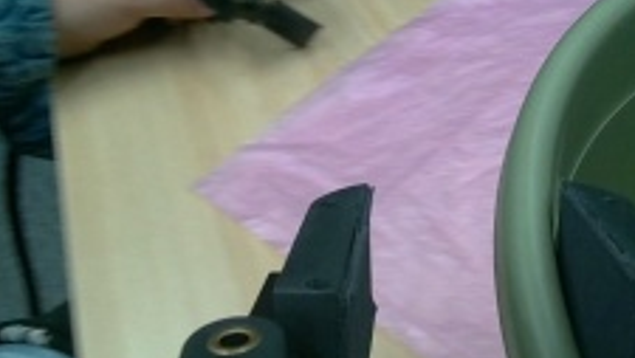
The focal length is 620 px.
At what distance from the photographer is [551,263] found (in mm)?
86

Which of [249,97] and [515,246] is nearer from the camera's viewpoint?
[515,246]

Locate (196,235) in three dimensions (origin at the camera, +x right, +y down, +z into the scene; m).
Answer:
(-0.067, 0.033, 0.367)

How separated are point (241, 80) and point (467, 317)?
244mm

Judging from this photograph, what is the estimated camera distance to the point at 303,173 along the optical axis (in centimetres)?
38.5

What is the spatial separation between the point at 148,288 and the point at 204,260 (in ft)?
0.106

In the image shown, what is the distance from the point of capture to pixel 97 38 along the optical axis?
46.8cm

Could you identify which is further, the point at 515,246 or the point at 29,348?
the point at 29,348

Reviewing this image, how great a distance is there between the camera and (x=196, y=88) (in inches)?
17.93

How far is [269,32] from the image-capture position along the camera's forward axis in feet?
1.601

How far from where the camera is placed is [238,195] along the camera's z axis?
381 mm

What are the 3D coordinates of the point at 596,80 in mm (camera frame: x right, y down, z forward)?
(67, -24, 139)

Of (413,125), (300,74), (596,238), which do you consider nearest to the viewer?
(596,238)

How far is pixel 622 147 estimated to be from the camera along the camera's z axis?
15.9 centimetres

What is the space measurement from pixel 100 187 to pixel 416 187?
196 millimetres

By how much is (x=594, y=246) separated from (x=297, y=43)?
40.2 cm

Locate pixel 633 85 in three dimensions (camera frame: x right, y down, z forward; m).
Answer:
(0.085, -0.025, 0.155)

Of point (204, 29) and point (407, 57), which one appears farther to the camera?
point (204, 29)

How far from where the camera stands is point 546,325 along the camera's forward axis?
80 mm

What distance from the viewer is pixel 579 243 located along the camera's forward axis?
3.20 inches

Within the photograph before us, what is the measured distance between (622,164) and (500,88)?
0.839ft

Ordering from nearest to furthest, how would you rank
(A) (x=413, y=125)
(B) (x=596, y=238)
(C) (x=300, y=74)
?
(B) (x=596, y=238) → (A) (x=413, y=125) → (C) (x=300, y=74)

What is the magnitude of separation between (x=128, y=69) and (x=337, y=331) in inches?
17.48
